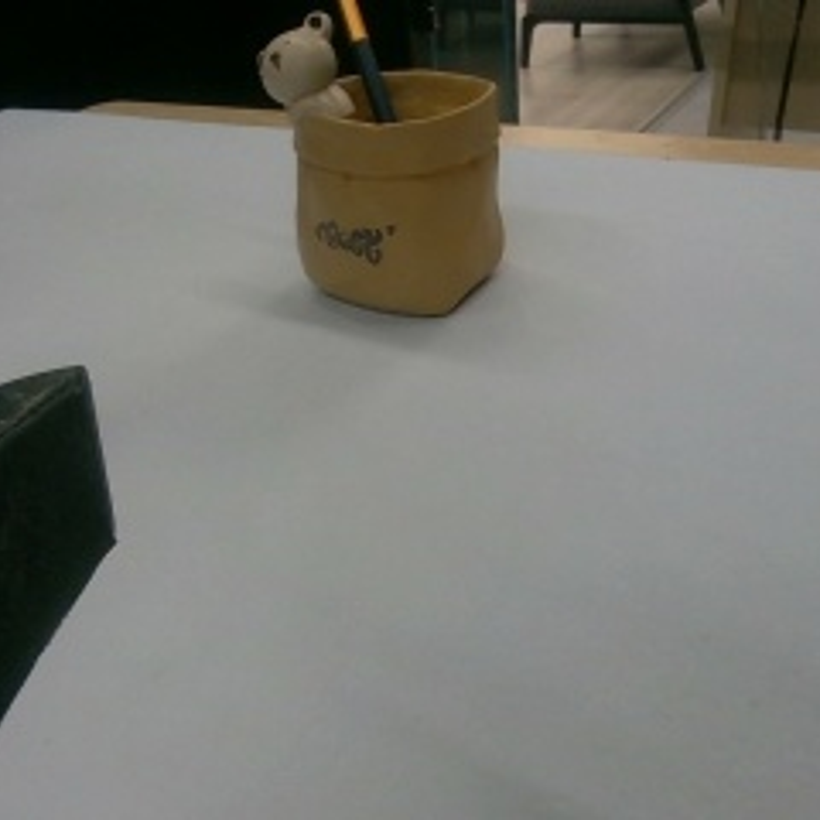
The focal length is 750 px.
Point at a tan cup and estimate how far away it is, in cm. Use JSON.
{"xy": [401, 223], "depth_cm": 27.2}
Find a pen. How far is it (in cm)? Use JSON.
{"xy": [377, 90], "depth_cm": 29.8}
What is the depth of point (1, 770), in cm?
16.1
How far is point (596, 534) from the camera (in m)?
0.194
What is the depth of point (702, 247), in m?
0.320
